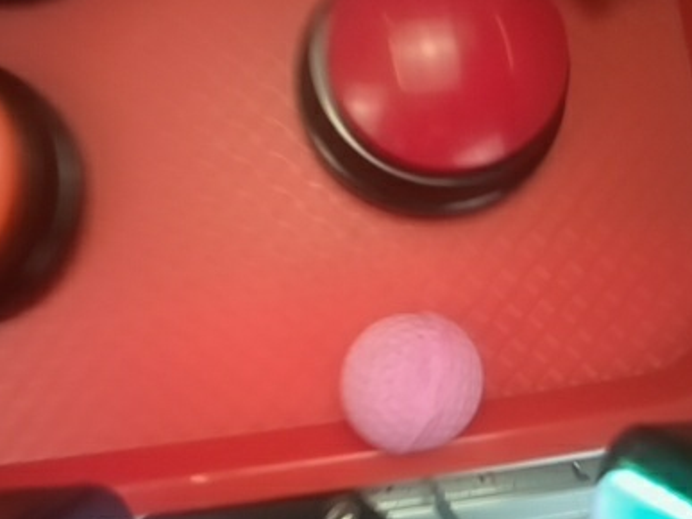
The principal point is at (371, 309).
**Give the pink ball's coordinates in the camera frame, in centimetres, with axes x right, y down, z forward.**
1.1, 1.7, 16.0

